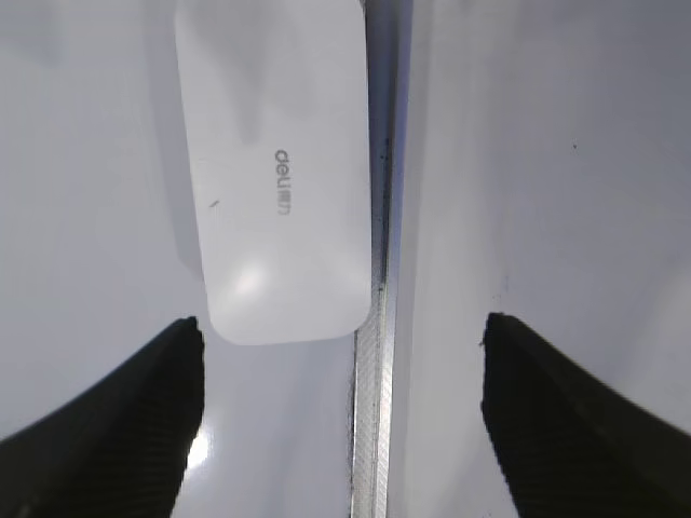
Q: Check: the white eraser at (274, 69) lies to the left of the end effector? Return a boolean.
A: True
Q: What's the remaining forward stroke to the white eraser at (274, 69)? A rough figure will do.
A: Approximately 7 centimeters.
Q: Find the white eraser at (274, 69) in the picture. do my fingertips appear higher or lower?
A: Lower.
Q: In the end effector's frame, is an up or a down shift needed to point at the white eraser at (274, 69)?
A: Up.
